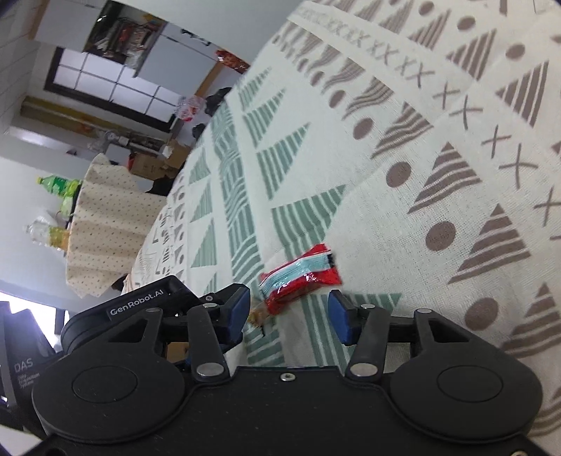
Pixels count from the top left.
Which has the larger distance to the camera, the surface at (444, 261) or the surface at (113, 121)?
The surface at (113, 121)
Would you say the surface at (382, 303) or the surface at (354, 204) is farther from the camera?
The surface at (354, 204)
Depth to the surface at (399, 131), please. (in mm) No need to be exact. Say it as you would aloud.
One hundred forty-seven millimetres
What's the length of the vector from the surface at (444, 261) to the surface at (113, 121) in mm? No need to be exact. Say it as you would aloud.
Three thousand five hundred thirty-five millimetres
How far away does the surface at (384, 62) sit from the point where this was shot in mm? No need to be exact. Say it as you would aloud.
One hundred sixty-three millimetres
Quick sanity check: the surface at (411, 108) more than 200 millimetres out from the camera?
No
